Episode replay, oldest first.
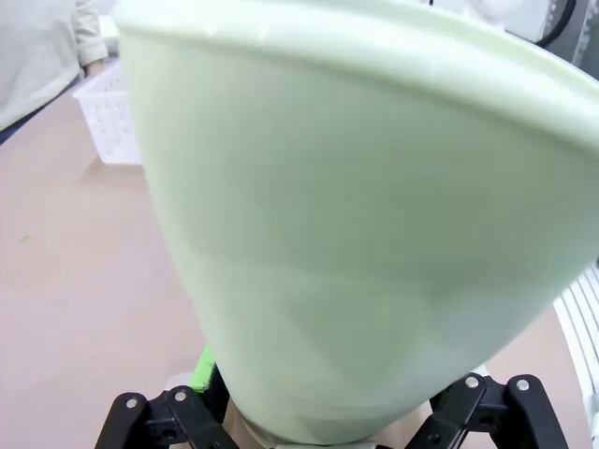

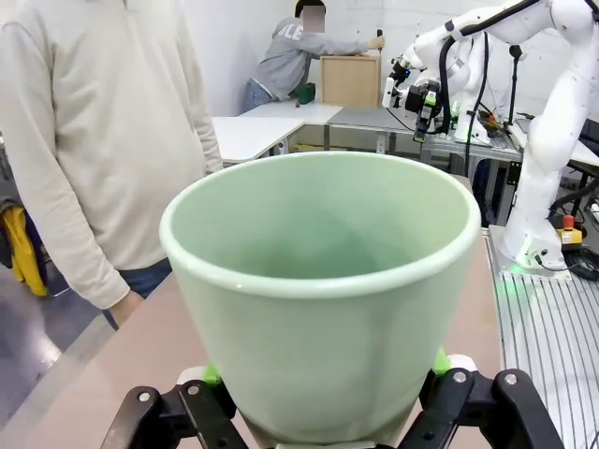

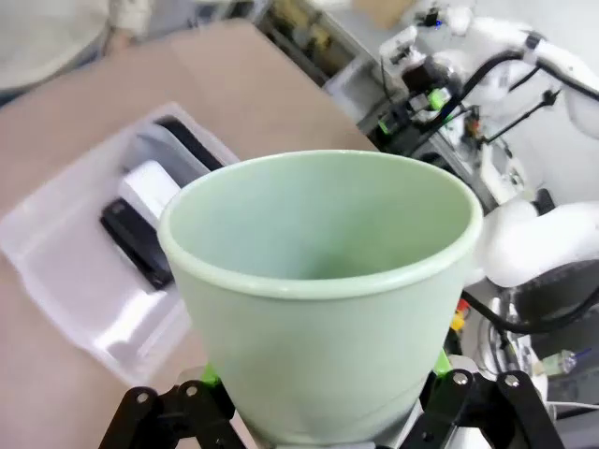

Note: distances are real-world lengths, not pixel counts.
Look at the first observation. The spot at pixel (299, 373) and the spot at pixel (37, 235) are 24.5cm apart.
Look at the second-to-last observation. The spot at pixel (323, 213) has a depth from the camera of 12.4cm.
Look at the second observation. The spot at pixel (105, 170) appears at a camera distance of 51.0cm.
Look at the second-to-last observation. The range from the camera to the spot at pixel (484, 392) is 8.6cm.
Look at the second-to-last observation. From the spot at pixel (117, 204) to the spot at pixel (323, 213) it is 54.0cm.
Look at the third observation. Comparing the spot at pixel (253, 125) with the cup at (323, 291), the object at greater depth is the spot at pixel (253, 125).
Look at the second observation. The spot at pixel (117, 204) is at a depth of 54.6cm.
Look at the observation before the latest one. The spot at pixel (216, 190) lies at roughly 10.4cm from the camera.
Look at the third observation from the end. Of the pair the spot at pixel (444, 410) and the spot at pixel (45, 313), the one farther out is the spot at pixel (45, 313).
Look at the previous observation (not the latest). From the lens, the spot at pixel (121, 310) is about 57.1cm away.
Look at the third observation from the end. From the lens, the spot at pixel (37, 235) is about 20.8cm away.
